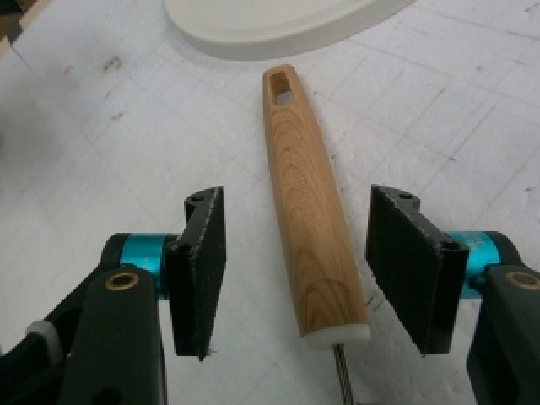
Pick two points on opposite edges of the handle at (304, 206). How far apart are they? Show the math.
Physical size ≈ 2.3 cm
Opposite edges: (278, 212), (339, 199)
Size in pixels = √((339 - 278)² + (212 - 199)²) = 62 px
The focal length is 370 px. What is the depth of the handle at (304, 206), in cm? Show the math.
Distance from the camera = focal length × physical size / size in pixels = 370 × 2.3 / 62 = 13.7 cm
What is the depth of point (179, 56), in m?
0.23
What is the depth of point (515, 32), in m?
0.14
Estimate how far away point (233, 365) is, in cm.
13.3
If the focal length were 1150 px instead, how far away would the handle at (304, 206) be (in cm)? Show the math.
Distance from the camera = focal length × physical size / size in pixels = 1150 × 2.3 / 62 = 42.7 cm
